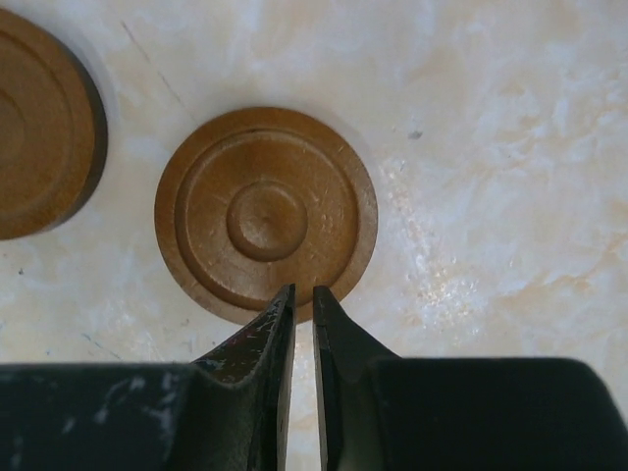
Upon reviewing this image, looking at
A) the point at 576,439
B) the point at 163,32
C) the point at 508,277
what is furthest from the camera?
the point at 508,277

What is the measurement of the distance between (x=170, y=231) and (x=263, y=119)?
0.234 feet

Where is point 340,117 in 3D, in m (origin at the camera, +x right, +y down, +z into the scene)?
(0.013, -0.060, 0.191)

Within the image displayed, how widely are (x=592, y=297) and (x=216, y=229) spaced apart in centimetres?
20.4

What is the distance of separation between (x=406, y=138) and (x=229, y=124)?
0.288 ft

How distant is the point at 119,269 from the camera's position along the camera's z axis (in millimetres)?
202

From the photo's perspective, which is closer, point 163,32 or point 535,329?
point 163,32

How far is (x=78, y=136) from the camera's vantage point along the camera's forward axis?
180 millimetres

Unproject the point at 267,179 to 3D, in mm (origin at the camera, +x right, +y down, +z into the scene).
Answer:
(-23, -29, 190)

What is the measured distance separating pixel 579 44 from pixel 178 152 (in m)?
0.203

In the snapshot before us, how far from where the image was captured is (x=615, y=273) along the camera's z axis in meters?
0.205

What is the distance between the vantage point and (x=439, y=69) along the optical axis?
0.615 feet

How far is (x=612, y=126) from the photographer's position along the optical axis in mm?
192

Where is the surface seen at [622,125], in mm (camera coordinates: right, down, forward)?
(156, -57, 192)

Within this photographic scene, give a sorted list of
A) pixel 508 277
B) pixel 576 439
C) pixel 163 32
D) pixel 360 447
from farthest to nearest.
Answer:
1. pixel 508 277
2. pixel 163 32
3. pixel 360 447
4. pixel 576 439

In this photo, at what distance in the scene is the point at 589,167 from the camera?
0.196 metres

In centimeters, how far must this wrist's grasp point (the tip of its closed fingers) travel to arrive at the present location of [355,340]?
6.1

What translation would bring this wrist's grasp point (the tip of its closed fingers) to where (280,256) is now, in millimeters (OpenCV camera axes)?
(-13, -11, 48)

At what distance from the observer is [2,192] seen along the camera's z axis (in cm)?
18.7

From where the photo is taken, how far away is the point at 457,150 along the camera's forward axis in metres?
0.194

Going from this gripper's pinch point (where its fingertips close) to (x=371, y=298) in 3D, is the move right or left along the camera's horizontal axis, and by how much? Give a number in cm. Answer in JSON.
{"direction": "right", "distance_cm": 3.5}

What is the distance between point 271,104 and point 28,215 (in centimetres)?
13.1

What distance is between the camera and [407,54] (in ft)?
0.611

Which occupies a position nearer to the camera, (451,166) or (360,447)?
(360,447)

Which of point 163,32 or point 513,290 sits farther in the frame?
point 513,290

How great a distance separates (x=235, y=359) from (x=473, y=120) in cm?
17.1

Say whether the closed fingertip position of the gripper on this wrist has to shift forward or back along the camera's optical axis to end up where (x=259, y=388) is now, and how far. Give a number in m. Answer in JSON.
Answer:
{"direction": "back", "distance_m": 0.096}
